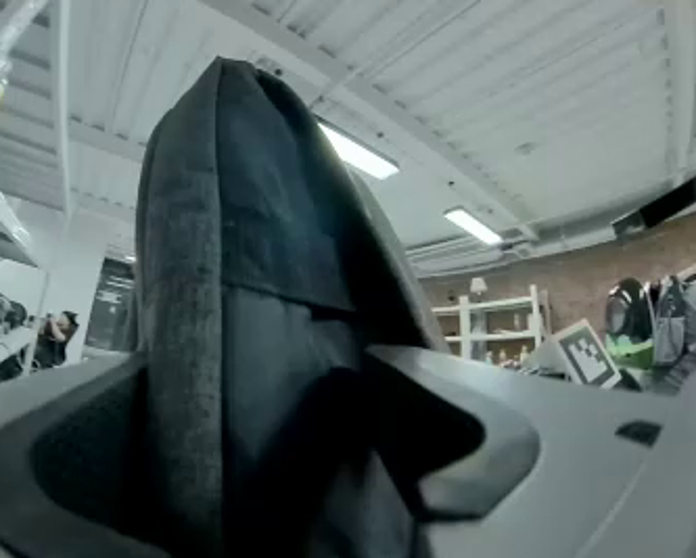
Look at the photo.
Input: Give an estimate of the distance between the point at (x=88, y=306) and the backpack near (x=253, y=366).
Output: around 4.1 m
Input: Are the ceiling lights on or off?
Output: On
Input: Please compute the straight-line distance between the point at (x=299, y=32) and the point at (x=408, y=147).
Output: around 1.1 m
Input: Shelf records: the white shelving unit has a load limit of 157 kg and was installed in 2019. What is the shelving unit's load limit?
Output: 157 kg
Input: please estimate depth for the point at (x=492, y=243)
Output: around 3.3 m
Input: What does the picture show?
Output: A dark piece of fabric stands up close to the camera, between pale gripper parts, in a large room with a white ceiling.
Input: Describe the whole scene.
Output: A tall, dark fabric item fills the middle of the view, with pale gripper parts on both sides of it. Behind it is a large room with a white ribbed ceiling and bright rectangular lights. On the right are white shelves, a board with a black-and-white square marker, and some bags against a brownish wall.
